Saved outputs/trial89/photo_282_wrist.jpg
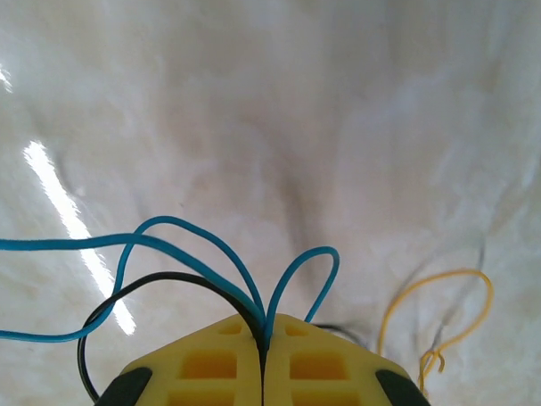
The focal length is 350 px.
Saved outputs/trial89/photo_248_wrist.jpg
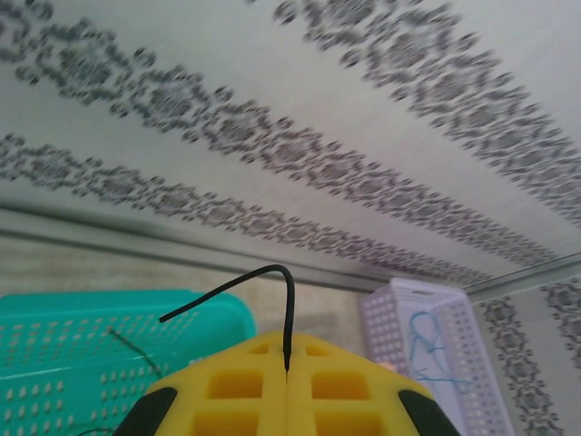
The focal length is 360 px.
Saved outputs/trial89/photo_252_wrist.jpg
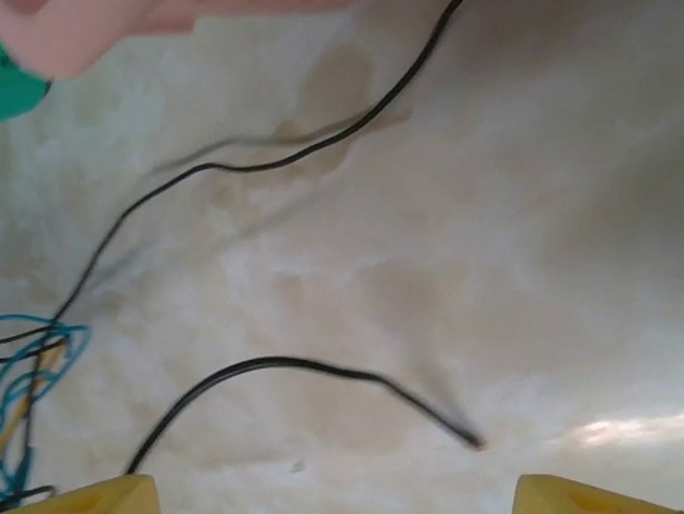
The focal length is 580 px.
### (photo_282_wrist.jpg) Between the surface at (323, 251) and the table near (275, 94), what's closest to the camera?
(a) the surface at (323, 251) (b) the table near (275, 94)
(b)

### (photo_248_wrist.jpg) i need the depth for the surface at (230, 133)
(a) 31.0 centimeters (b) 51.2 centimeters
(a)

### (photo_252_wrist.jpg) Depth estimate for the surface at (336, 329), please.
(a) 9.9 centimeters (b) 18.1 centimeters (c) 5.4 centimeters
(b)

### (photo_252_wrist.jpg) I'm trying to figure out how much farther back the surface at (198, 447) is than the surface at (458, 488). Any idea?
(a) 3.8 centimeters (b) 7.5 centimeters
(b)

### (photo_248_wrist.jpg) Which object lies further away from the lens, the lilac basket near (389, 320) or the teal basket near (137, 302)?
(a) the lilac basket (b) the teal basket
(a)

